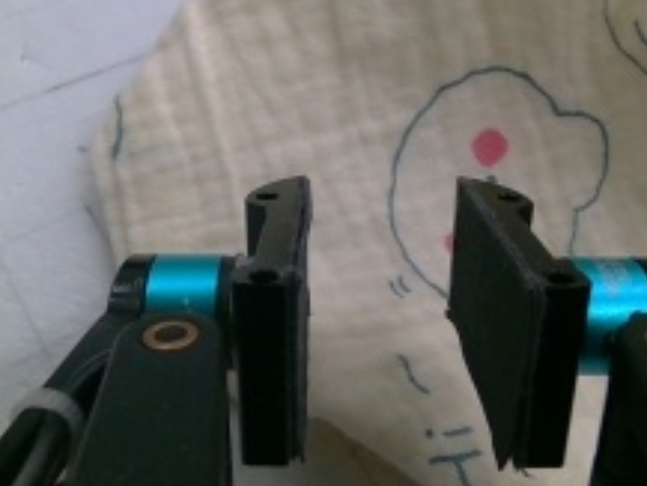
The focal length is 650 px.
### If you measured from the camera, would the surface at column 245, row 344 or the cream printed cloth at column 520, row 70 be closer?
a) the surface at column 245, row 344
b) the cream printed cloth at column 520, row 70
a

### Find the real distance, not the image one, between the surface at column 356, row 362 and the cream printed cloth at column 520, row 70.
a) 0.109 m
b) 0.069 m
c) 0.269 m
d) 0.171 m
b

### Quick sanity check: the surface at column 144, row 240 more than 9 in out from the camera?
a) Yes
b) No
b

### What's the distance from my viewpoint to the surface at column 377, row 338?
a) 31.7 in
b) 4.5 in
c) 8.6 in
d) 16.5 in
b

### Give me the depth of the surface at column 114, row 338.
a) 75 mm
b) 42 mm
a

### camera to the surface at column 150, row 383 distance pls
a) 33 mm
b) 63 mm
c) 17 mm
b

